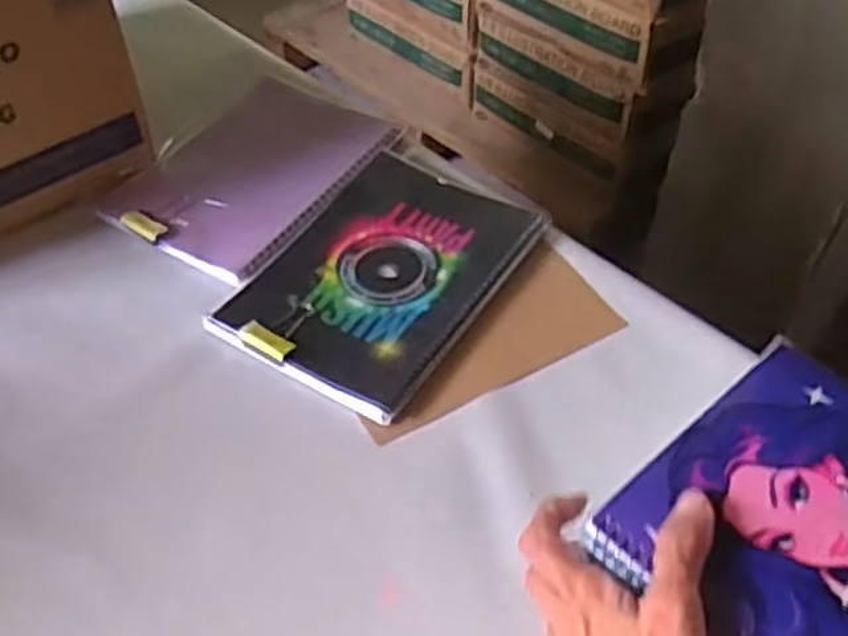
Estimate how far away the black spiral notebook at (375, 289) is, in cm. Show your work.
Opposite edges: (205, 326), (546, 220)
True size ≈ 25.8 cm
Apparent size = √((546 − 205)² + (326 − 220)²) = 357 px
Focal length ≈ 880 px
Depth = focal length × true size ÷ apparent size = 880 × 25.8 ÷ 357 = 63.6 cm
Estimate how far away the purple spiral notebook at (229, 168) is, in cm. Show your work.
Opposite edges: (98, 212), (395, 132)
True size ≈ 25.1 cm
Apparent size = √((395 − 98)² + (212 − 132)²) = 308 px
Depth = focal length × true size ÷ apparent size = 880 × 25.1 ÷ 308 = 71.7 cm
